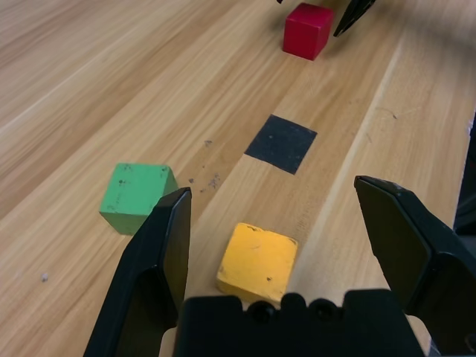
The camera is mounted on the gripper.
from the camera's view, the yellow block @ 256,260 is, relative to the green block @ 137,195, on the right.
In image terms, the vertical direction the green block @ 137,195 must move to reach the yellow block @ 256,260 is down.
